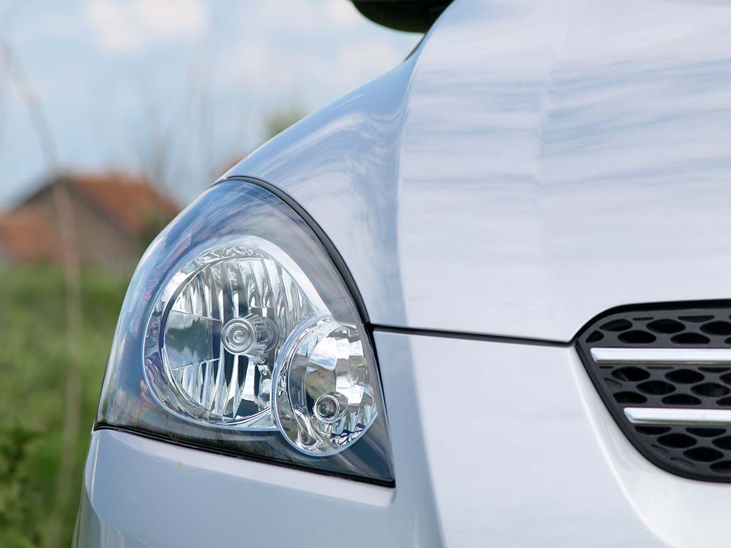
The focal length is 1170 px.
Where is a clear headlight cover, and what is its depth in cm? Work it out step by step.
Location: (248, 342)
Edges: (156, 241), (381, 482)
Size in the image = √((381 − 156)² + (482 − 241)²) = 330 px
Actual size ≈ 40.0 cm
Distance from the camera = focal length × actual size / size in the image = 1170 × 40.0 / 330 = 141.8 cm
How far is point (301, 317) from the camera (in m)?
1.41
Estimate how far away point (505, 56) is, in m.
1.48
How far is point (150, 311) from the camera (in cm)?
143.9
